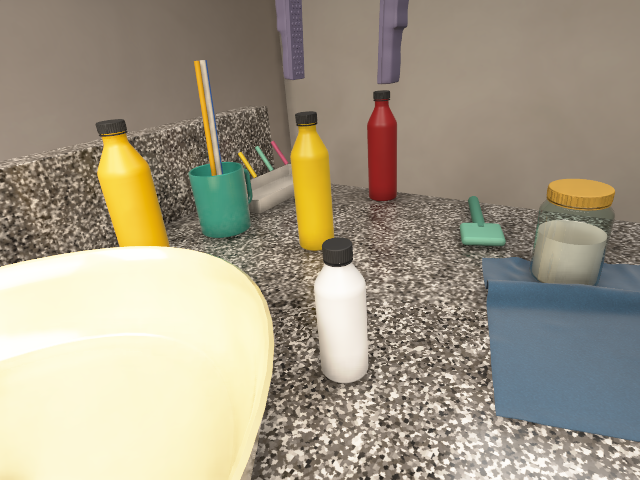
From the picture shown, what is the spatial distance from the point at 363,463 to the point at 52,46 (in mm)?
1090

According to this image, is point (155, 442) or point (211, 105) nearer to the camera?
point (155, 442)

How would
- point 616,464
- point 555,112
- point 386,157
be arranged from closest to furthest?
1. point 616,464
2. point 386,157
3. point 555,112

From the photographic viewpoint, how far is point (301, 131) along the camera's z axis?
680mm

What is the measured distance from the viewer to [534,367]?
0.455 m

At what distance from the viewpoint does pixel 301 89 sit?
1.604 m

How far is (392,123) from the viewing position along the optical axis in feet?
2.916

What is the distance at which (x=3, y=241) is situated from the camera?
26.60 inches

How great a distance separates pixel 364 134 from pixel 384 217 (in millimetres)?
741

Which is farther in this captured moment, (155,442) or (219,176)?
(219,176)

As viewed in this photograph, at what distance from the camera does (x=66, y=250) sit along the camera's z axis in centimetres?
76.1

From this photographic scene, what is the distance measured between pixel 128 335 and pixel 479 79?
1.183 meters

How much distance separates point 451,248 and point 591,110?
2.423 feet

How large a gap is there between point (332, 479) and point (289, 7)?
0.394 m

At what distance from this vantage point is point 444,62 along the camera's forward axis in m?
1.279

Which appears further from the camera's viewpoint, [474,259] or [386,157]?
[386,157]

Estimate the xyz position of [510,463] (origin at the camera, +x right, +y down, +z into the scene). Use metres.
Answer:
(0.165, 0.193, 0.357)

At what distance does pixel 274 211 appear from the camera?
955 mm

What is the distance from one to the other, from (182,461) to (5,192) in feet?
1.827

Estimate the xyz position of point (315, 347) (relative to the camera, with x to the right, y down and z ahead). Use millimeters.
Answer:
(-6, 134, 514)

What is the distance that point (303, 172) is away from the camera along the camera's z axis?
69.0 centimetres

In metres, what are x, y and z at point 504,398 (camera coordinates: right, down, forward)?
(0.187, 0.161, 0.419)

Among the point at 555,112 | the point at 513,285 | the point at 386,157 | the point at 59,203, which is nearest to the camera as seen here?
the point at 513,285
